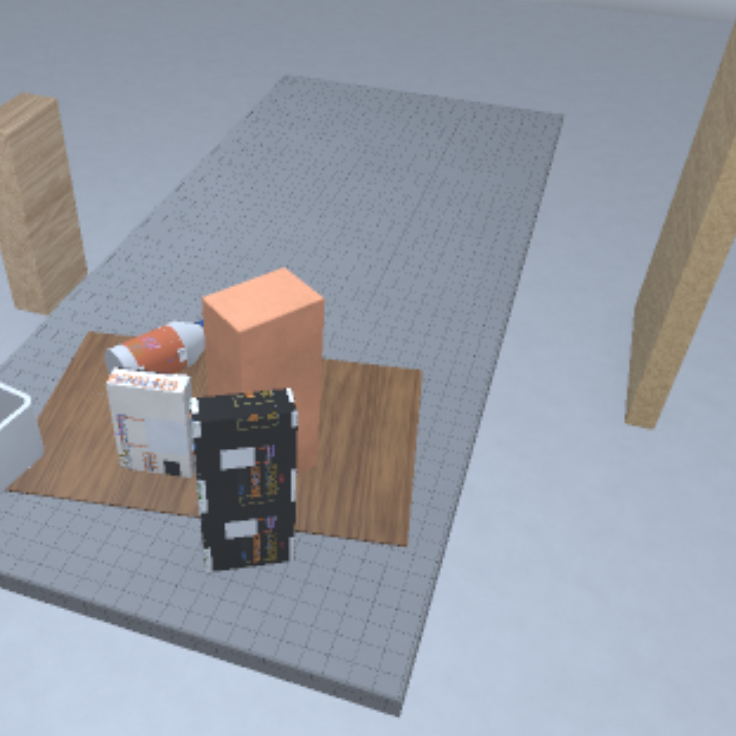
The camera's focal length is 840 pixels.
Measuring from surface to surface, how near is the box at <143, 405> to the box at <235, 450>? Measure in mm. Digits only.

85

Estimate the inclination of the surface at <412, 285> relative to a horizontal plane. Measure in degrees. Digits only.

0

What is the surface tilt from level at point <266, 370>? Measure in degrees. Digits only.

90

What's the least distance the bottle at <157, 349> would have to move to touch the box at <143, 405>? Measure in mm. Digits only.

72

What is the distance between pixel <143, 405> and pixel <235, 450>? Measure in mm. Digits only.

154

